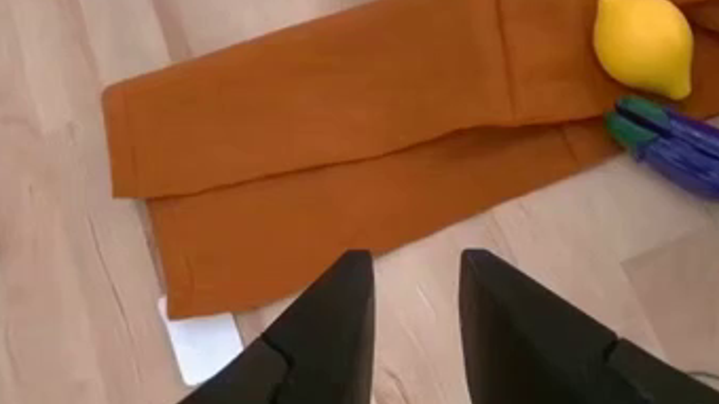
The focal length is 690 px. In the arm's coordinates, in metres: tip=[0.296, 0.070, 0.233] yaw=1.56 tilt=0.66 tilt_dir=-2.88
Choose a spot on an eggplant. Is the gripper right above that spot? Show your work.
Eggplant: pixel (701, 157)
Spot straight below the gripper: (482, 328)
Gap right in the image ~ 0.106 m
Gap up in the image ~ 0.078 m
Image right, in the arm's axes = (cos(yaw), sin(yaw)) = (cos(1.56), sin(1.56)) = (0.011, 1.000)
Image up, in the arm's axes = (-sin(yaw), cos(yaw)) = (-1.000, 0.011)
Move = gap right * image right + gap up * image up = 0.106 * (0.011, 1.000) + 0.078 * (-1.000, 0.011) = (-0.077, 0.107) m
New position = tip + move = (0.296, 0.070) + (-0.077, 0.107) = (0.219, 0.177) m
Distance to move = sqrt((-0.077)**2 + 0.107**2) = 0.132 m
Lined up (within 0.02 m)? 0.132 >= 0.02, so no
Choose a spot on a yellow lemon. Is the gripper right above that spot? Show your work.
Yellow lemon: pixel (641, 39)
Spot straight below the gripper: (482, 328)
Gap right in the image ~ 0.084 m
Gap up in the image ~ 0.135 m
Image right, in the arm's axes = (cos(yaw), sin(yaw)) = (cos(1.56), sin(1.56)) = (0.011, 1.000)
Image up, in the arm's axes = (-sin(yaw), cos(yaw)) = (-1.000, 0.011)
Move = gap right * image right + gap up * image up = 0.084 * (0.011, 1.000) + 0.135 * (-1.000, 0.011) = (-0.134, 0.085) m
New position = tip + move = (0.296, 0.070) + (-0.134, 0.085) = (0.162, 0.155) m
Distance to move = sqrt((-0.134)**2 + 0.085**2) = 0.159 m
Lined up (within 0.02 m)? 0.159 >= 0.02, so no
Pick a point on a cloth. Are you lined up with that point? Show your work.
Cloth: pixel (311, 144)
Spot straight below the gripper: (482, 328)
Gap right in the image ~ -0.088 m
Gap up in the image ~ 0.099 m
Image right, in the arm's axes = (cos(yaw), sin(yaw)) = (cos(1.56), sin(1.56)) = (0.011, 1.000)
Image up, in the arm's axes = (-sin(yaw), cos(yaw)) = (-1.000, 0.011)
Move = gap right * image right + gap up * image up = -0.088 * (0.011, 1.000) + 0.099 * (-1.000, 0.011) = (-0.100, -0.087) m
New position = tip + move = (0.296, 0.070) + (-0.100, -0.087) = (0.196, -0.017) m
Distance to move = sqrt((-0.100)**2 + (-0.087)**2) = 0.133 m
Lined up (within 0.02 m)? 0.133 >= 0.02, so no
